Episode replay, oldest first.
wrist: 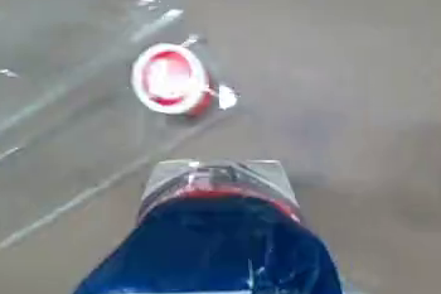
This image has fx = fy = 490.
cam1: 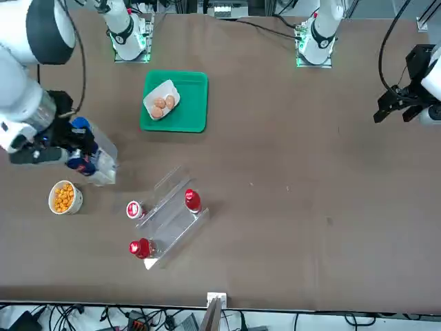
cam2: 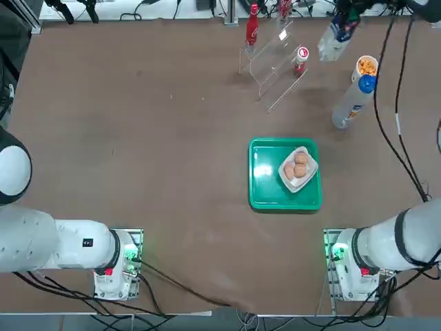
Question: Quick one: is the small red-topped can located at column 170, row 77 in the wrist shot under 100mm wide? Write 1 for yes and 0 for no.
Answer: 1

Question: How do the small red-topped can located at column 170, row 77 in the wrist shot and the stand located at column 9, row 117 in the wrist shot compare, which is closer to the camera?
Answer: the small red-topped can

